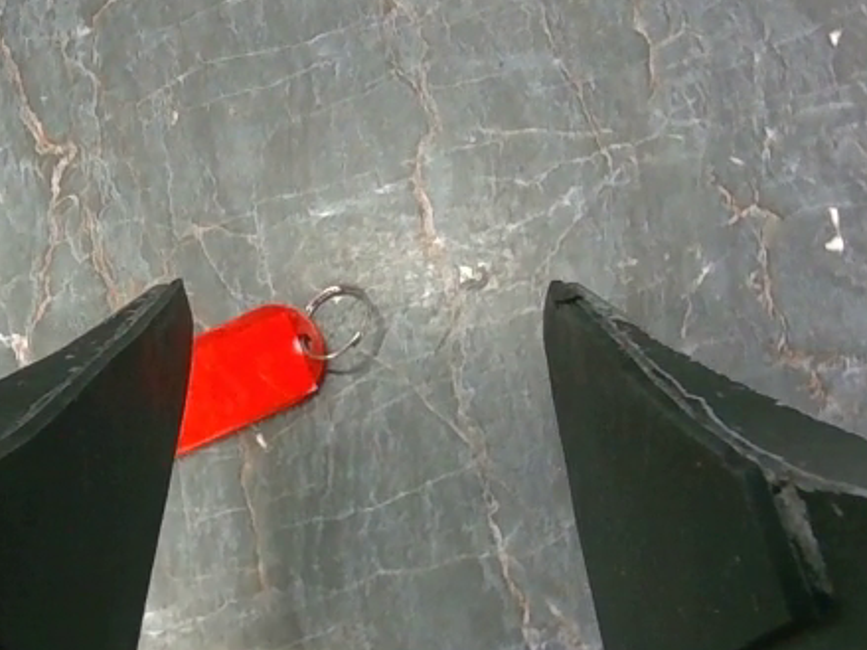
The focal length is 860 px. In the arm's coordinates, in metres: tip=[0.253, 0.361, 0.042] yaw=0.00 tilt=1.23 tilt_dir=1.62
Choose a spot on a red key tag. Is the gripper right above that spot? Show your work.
Red key tag: at (259, 358)
Where the gripper would land: (391, 337)
Offset right in the picture ~ -0.028 m
Offset up in the picture ~ -0.004 m
Picture right, in the arm's axes = (cos(yaw), sin(yaw)) = (cos(0.00), sin(0.00)) = (1.000, 0.000)
Picture up, in the arm's axes = (-sin(yaw), cos(yaw)) = (0.000, 1.000)
Move = offset right * picture right + offset up * picture up = -0.028 * (1.000, 0.000) + (-0.004) * (0.000, 1.000) = (-0.028, -0.004) m
Goal = tip + move = (0.253, 0.361) + (-0.028, -0.004) = (0.225, 0.357) m
Distance to move = sqrt((-0.028)**2 + (-0.004)**2) = 0.028 m
Lined up (within 0.02 m)? 0.028 >= 0.02, so no
